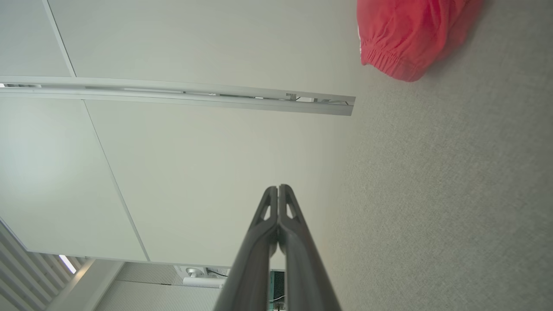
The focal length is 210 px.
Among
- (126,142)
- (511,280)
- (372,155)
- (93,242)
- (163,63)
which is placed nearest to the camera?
(511,280)

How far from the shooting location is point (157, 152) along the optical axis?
2.568ft

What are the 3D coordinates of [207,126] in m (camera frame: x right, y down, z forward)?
(-0.237, -0.157, 0.728)

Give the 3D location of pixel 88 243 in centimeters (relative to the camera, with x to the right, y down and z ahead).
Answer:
(-90.8, 34.5, 100.4)

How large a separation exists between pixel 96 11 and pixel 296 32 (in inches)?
22.41

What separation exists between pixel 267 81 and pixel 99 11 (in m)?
0.51

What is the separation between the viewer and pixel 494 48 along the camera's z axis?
0.15 metres

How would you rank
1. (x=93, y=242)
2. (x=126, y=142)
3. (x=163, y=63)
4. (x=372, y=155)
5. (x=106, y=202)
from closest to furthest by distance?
(x=372, y=155)
(x=163, y=63)
(x=126, y=142)
(x=106, y=202)
(x=93, y=242)

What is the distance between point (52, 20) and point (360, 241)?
0.96m

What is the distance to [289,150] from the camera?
2.715 feet

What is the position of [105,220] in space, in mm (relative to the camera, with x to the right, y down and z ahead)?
(-762, 217, 933)

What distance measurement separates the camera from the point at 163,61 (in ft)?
2.09

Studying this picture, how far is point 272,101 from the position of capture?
2.272 ft

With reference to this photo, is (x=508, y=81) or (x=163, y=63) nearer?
(x=508, y=81)

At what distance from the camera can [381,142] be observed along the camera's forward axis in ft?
1.03

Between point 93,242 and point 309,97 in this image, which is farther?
point 93,242

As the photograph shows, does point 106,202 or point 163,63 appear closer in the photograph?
point 163,63

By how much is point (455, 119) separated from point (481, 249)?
11.1cm

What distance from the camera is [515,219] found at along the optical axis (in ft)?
0.44

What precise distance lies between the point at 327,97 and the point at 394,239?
56.4 cm

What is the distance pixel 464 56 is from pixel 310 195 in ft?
2.54

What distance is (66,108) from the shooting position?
0.68m

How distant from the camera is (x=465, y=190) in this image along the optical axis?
6.81 inches
